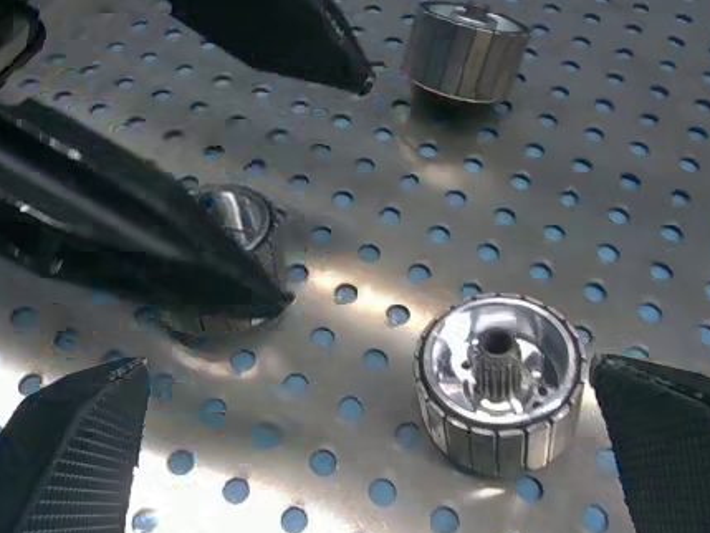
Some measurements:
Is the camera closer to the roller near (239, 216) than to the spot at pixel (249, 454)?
no
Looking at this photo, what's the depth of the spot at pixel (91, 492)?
7.5 centimetres
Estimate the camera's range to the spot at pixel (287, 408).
17.0 centimetres
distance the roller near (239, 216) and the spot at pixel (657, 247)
12.9 centimetres
